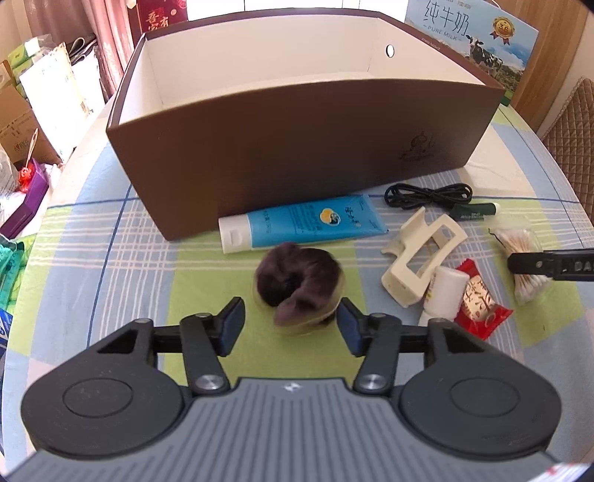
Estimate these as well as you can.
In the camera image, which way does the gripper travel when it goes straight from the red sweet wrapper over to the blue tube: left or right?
left
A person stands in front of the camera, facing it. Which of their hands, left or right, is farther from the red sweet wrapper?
right
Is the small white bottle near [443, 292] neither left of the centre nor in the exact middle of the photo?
yes
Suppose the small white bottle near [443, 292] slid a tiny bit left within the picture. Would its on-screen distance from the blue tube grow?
no
